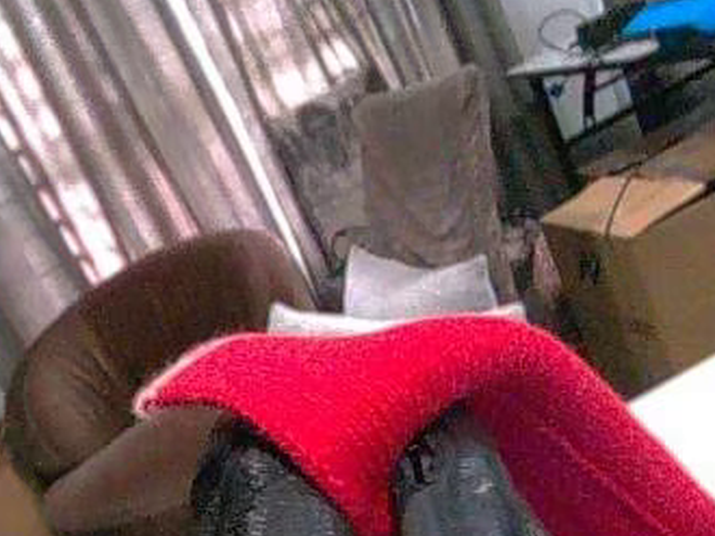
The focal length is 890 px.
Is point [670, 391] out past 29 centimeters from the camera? yes
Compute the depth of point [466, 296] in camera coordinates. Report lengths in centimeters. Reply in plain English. The camera sees point [466, 296] at a depth of 125 centimeters.
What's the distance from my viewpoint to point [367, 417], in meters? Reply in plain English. The distance between the lens and point [367, 417] is 0.07 meters.
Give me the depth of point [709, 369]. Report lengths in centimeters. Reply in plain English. From the viewpoint of this photo, point [709, 369] is 68 centimeters away.
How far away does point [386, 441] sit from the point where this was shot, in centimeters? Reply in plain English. Point [386, 441] sits 7 centimeters from the camera.
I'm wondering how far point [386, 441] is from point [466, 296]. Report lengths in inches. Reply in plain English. Point [466, 296] and point [386, 441] are 47 inches apart.
